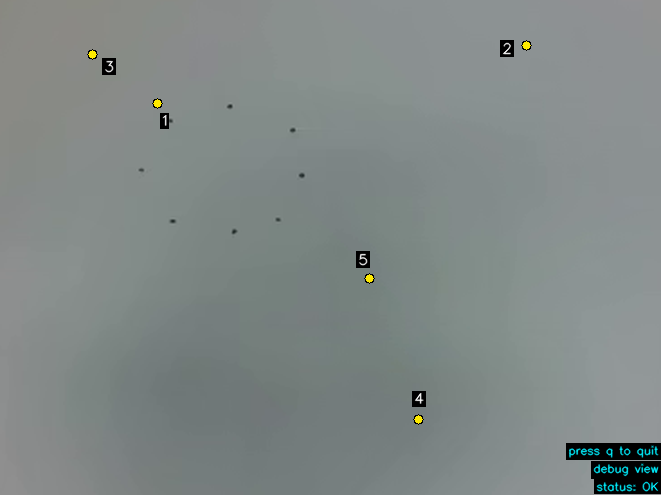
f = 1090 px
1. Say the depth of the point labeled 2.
Close to 59.9 cm.
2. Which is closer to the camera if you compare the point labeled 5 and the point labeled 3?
It looks like the point labeled 5 is nearer.
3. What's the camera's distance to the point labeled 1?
Close to 56.0 cm.
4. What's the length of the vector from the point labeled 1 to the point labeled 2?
I get 20.0 cm.
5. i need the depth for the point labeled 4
44.0 cm, roughly.
